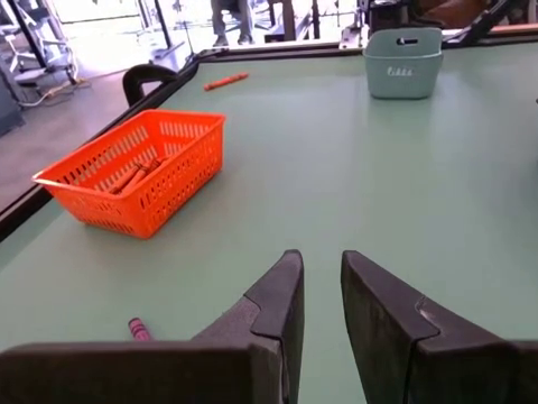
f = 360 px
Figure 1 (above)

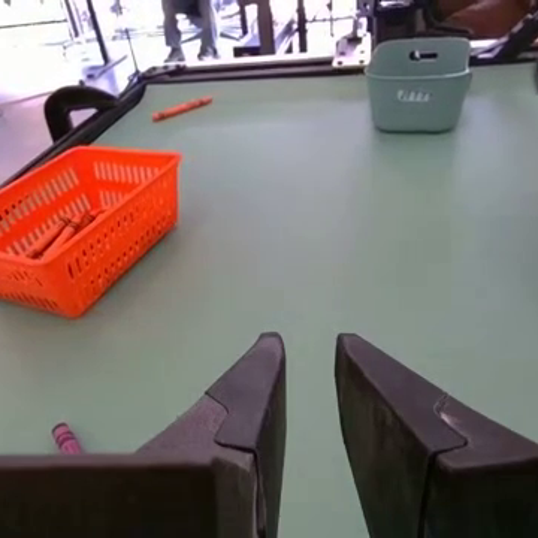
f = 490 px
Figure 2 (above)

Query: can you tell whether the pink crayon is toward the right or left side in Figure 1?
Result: Left
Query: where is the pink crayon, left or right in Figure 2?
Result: Left
